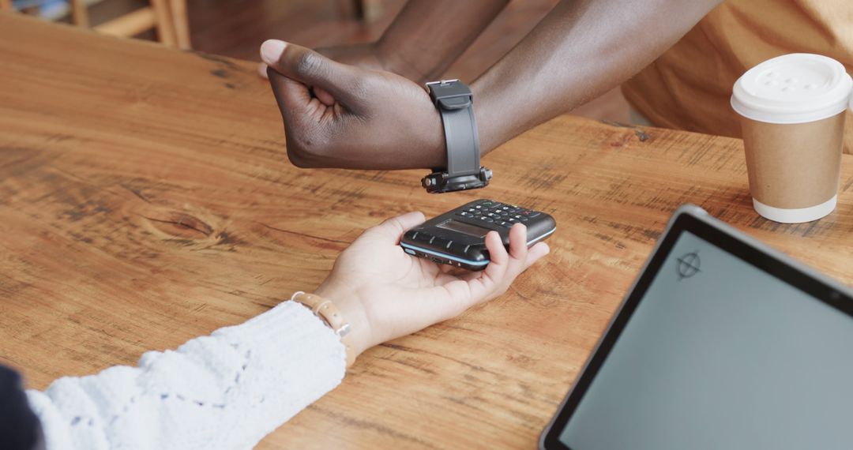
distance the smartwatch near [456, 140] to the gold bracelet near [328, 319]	18.7 cm
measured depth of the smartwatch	100.6 cm
